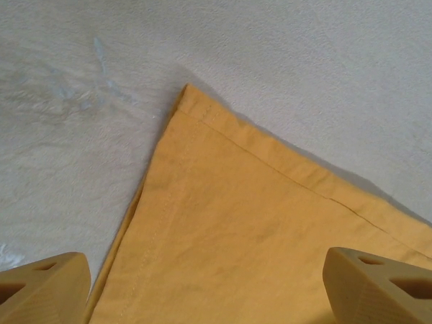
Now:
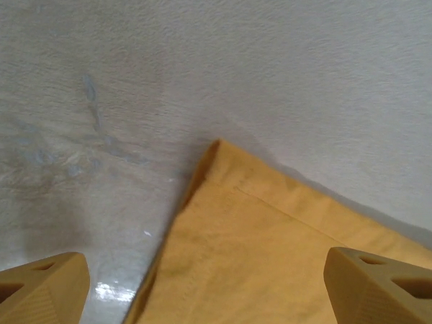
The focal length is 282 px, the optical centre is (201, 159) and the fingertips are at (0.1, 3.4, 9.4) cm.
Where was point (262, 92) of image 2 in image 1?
[218, 56]
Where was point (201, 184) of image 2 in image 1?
[174, 113]
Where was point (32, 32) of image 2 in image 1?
[61, 7]
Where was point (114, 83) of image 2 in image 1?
[114, 44]
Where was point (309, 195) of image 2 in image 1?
[256, 133]
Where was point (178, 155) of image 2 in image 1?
[159, 98]
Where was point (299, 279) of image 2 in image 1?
[255, 204]
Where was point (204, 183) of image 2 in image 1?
[177, 112]
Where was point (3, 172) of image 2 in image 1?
[36, 102]
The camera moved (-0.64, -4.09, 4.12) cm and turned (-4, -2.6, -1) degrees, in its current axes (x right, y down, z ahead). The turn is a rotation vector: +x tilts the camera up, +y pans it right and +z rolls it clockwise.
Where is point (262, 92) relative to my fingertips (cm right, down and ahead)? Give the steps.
Match in image 1: (218, 56)
Lens distortion: small
With the camera's turn undone = (218, 56) rotated by (4, 2.6, 1) degrees = (234, 33)
Shift in y = 33 - 92 = -59 px
Pixels from centre = 33 - 159 = -126 px
Depth = (focal length · move down - pixels from centre · move ahead) / shift = (282 · (-4.09) - (-126) · 4.12) / (-59) = (-1153.38 - (-519.12)) / (-59) = -634.26 / (-59) = 10.8 cm
Right of the camera = (x - centre x) · depth / focal length = (262 - 201) · 10.8 / 282 = 2.3 cm
Down from the camera = (y - centre y) · depth / focal length = (92 - 159) · 10.8 / 282 = -2.6 cm
From the fingertips = (right, down, depth) - fingertips = (2.3, -2.6, 10.8) - (0.1, 3.4, 9.4) = (2.2, -6.0, 1.4) cm
Between the fingers? no
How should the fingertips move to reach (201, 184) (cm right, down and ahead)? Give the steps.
Match in image 1: (174, 113)
Lens distortion: small
With the camera's turn undone = (174, 113) rotated by (4, 2.6, 1) degrees = (188, 92)
Shift in y = 92 - 184 = -92 px
Pixels from centre = 92 - 159 = -67 px
Depth = (focal length · move down - pixels from centre · move ahead) / shift = (282 · (-4.09) - (-67) · 4.12) / (-92) = (-1153.38 - (-276.04)) / (-92) = -877.34 / (-92) = 9.5 cm
Right of the camera = (x - centre x) · depth / focal length = (201 - 201) · 9.5 / 282 = 0.0 cm
Down from the camera = (y - centre y) · depth / focal length = (184 - 159) · 9.5 / 282 = 0.8 cm
From the fingertips = (right, down, depth) - fingertips = (0.0, 0.8, 9.5) - (0.1, 3.4, 9.4) = (-0.1, -2.6, 0.1) cm
Between the fingers? no
